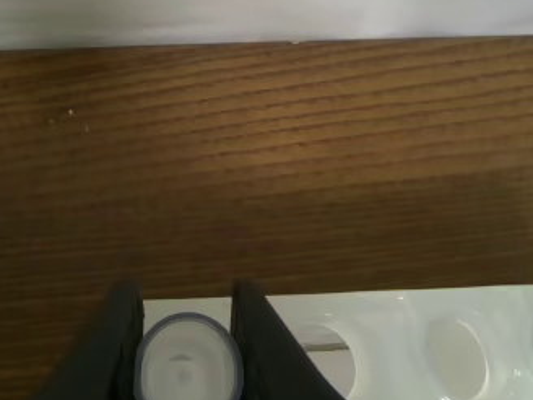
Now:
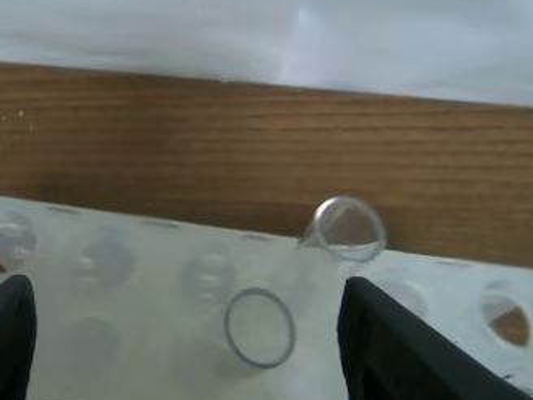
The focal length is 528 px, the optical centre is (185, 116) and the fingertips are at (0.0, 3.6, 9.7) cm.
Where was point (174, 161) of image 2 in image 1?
[263, 147]
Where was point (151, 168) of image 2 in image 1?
[239, 159]
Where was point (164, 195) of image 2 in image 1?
[263, 190]
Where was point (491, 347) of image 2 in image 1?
out of view
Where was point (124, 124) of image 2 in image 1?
[195, 109]
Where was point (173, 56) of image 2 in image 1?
[239, 20]
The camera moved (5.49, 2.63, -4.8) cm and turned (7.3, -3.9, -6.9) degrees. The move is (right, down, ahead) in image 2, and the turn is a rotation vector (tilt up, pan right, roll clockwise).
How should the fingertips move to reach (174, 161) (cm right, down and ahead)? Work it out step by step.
Same point in image 1: (263, 147)
Lens distortion: small
With the camera's turn undone = (263, 147) rotated by (-7.3, 3.9, 6.9) degrees = (293, 228)
Disparity in x = 293 - 174 = 119 px
Pixels from centre = 293 - 185 = 108 px
Depth = (focal length * move right - pixels from centre * move ahead) / disparity = (528 * 5.49 - 108 * (-4.8)) / 119 = (2898.72 - (-518.4)) / 119 = 3417.12 / 119 = 28.7 cm
Right of the camera = (x - centre x) * depth / focal length = (174 - 185) * 28.7 / 528 = -0.6 cm
Down from the camera = (y - centre y) * depth / focal length = (161 - 116) * 28.7 / 528 = 2.4 cm
From the fingertips = (right, down, depth) - fingertips = (-0.6, 2.4, 28.7) - (0.0, 3.6, 9.7) = (-0.6, -1.2, 19.0) cm
Between the fingers? no
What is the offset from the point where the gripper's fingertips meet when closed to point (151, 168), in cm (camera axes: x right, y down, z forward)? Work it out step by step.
Same point in image 1: (239, 159)
Lens distortion: small
With the camera's turn undone = (239, 159) rotated by (-7.3, 3.9, 6.9) degrees = (267, 237)
Disparity in x = 267 - 151 = 116 px
Pixels from centre = 267 - 185 = 82 px
Depth = (focal length * move right - pixels from centre * move ahead) / disparity = (528 * 5.49 - 82 * (-4.8)) / 116 = (2898.72 - (-393.6)) / 116 = 3292.32 / 116 = 28.4 cm
Right of the camera = (x - centre x) * depth / focal length = (151 - 185) * 28.4 / 528 = -1.8 cm
Down from the camera = (y - centre y) * depth / focal length = (168 - 116) * 28.4 / 528 = 2.8 cm
From the fingertips = (right, down, depth) - fingertips = (-1.8, 2.8, 28.4) - (0.0, 3.6, 9.7) = (-1.8, -0.8, 18.7) cm
Between the fingers? no
